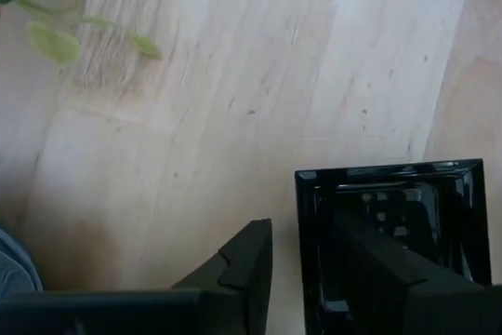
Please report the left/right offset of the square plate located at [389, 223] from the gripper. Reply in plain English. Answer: To be in line with the square plate located at [389, 223], the fingertips should slide 3.0 cm right.
